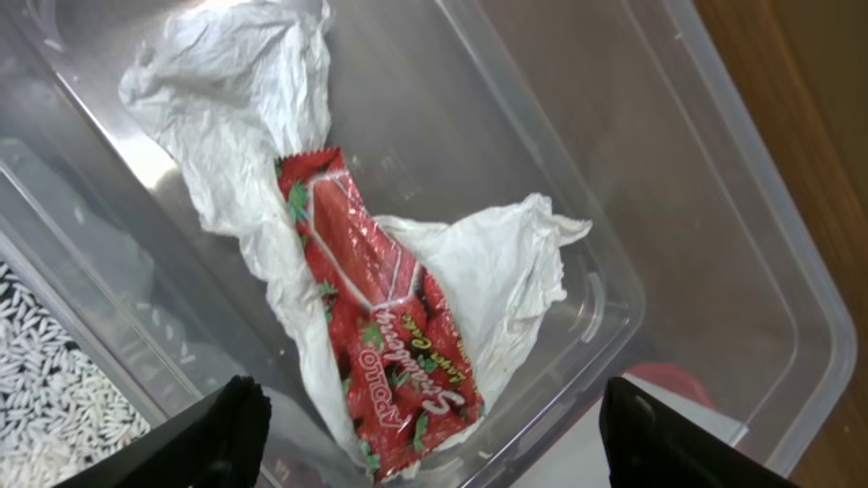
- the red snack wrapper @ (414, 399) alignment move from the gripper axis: 7 mm to the left, 63 mm down
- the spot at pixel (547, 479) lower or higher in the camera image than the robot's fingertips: lower
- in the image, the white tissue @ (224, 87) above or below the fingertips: above
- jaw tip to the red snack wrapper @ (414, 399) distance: 90 mm
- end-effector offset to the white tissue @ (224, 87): 79 mm to the left, 53 mm up, 104 mm forward
